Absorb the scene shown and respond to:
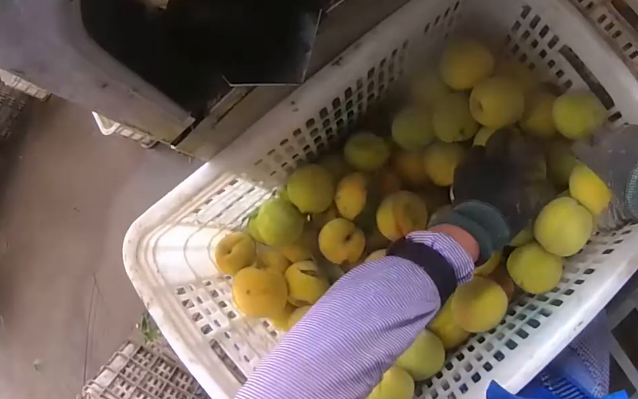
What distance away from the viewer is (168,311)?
366 mm

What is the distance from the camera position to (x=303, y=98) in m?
0.362

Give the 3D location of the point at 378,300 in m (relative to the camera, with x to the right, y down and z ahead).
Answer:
(0.041, 0.073, 0.291)

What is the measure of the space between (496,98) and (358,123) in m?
0.190

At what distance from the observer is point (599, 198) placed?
36.0 cm

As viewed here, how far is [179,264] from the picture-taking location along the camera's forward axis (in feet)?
1.479

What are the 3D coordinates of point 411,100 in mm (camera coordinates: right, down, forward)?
(117, -128, 513)

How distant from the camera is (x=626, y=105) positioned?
0.338 meters

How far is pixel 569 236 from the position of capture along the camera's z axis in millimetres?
353

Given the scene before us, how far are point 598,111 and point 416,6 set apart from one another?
22.8 centimetres

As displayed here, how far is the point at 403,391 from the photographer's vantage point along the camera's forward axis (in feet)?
1.357

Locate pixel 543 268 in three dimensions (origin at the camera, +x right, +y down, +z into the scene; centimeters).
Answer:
(23.9, 7.6, 39.2)

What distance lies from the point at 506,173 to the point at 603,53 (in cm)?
17.2

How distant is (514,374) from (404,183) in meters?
0.300

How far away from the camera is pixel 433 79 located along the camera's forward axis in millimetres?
489

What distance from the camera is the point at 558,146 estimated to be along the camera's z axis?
0.430 metres
